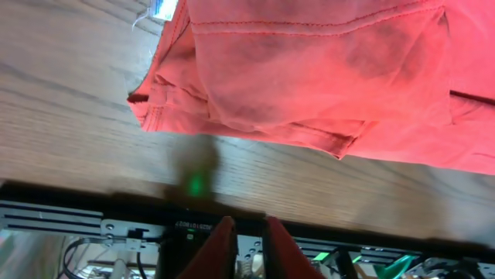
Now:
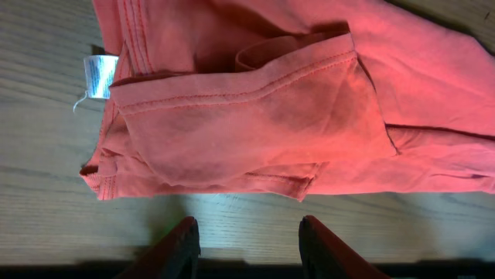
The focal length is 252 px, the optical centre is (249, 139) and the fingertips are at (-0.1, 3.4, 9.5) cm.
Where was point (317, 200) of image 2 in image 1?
[351, 162]
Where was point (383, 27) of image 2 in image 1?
out of view
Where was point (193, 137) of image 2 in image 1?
[260, 70]
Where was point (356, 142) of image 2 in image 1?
[416, 104]
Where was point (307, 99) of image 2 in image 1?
[383, 46]
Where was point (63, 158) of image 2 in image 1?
[111, 82]
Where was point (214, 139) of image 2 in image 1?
[280, 75]
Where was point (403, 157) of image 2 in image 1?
[452, 129]
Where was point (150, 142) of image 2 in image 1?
[215, 70]
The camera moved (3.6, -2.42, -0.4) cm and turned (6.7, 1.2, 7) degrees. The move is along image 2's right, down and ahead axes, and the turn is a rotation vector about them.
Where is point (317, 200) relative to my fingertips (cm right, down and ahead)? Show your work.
In image 1: (351, 162)
Lens distortion: small
With the camera's turn undone = (351, 162) rotated by (-6.7, -1.2, -7) degrees = (350, 179)
Shift in x = 350 − 317 = 33 px
Pixels from centre = 350 − 249 = 101 px
Depth = (focal length × move right − pixels from centre × move ahead) / shift = (252 × 3.6 − 101 × (-0.4)) / 33 = (907.2 − (-40.4)) / 33 = 947.6 / 33 = 28.7 cm
Right of the camera = (x − centre x) × depth / focal length = (317 − 249) × 28.7 / 252 = 7.7 cm
Down from the camera = (y − centre y) × depth / focal length = (200 − 139) × 28.7 / 252 = 6.9 cm
From the fingertips = (right, down, depth) − fingertips = (7.7, 6.9, 28.7) − (-0.1, 3.4, 9.5) = (7.8, 3.5, 19.2) cm
Is that point where the fingertips would close? no
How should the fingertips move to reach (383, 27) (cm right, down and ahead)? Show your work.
In image 1: out of view, so can't triangulate
Estimated depth ≈ 18.6 cm
Right of the camera ≈ 10.0 cm
Down from the camera ≈ -8.4 cm
From the fingertips = (right, down, depth) − fingertips = (10.0, -8.4, 18.6) − (-0.1, 3.4, 9.5) = (10.1, -11.8, 9.1) cm
Is that point where the fingertips would close? no
